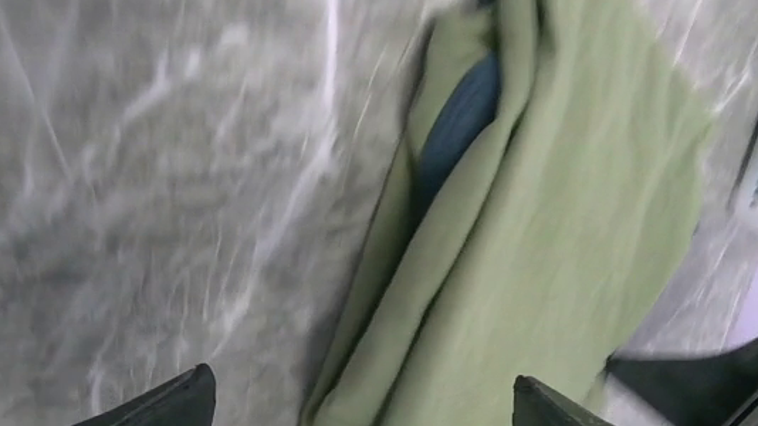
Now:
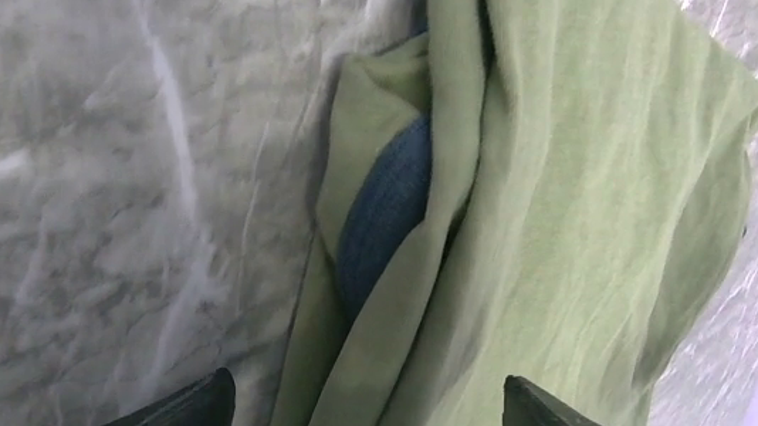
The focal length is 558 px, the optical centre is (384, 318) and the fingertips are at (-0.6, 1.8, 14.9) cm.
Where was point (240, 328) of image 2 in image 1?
[341, 205]
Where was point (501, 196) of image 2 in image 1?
[545, 116]
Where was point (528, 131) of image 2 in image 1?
[563, 75]
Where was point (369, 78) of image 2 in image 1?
[458, 24]
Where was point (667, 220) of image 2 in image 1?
[642, 193]
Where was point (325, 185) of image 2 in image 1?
[420, 98]
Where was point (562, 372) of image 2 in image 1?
[560, 305]
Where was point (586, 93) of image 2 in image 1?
[594, 68]
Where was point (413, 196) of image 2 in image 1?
[486, 106]
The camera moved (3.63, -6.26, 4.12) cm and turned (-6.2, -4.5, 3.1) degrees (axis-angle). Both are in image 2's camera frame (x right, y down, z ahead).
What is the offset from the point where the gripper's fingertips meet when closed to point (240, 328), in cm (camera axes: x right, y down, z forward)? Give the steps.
Same point in image 1: (341, 205)
Lens distortion: small
Without the rotation = (341, 205) rotated by (6.2, 4.5, -3.1) degrees = (376, 142)
Shift in y = 142 - 328 = -186 px
Pixels from centre = 142 - 318 = -176 px
Depth = (focal length * move down - pixels from centre * move ahead) / shift = (558 * (-6.26) - (-176) * 4.12) / (-186) = (-3493.08 - (-725.12)) / (-186) = -2767.96 / (-186) = 14.9 cm
Right of the camera = (x - centre x) * depth / focal length = (240 - 384) * 14.9 / 558 = -3.8 cm
Down from the camera = (y - centre y) * depth / focal length = (328 - 318) * 14.9 / 558 = 0.3 cm
From the fingertips = (right, down, depth) - fingertips = (-3.8, 0.3, 14.9) - (-0.6, 1.8, 14.9) = (-3.2, -1.5, 0.0) cm
Between the fingers? maybe
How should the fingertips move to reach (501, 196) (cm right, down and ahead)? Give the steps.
Same point in image 1: (545, 116)
Lens distortion: small
Without the rotation = (545, 116) rotated by (6.2, 4.5, -3.1) degrees = (589, 28)
Shift in y = 28 - 196 = -168 px
Pixels from centre = 28 - 318 = -290 px
Depth = (focal length * move down - pixels from centre * move ahead) / shift = (558 * (-6.26) - (-290) * 4.12) / (-168) = (-3493.08 - (-1194.8)) / (-168) = -2298.28 / (-168) = 13.7 cm
Right of the camera = (x - centre x) * depth / focal length = (501 - 384) * 13.7 / 558 = 2.9 cm
Down from the camera = (y - centre y) * depth / focal length = (196 - 318) * 13.7 / 558 = -3.0 cm
From the fingertips = (right, down, depth) - fingertips = (2.9, -3.0, 13.7) - (-0.6, 1.8, 14.9) = (3.5, -4.8, -1.2) cm
Between the fingers? no
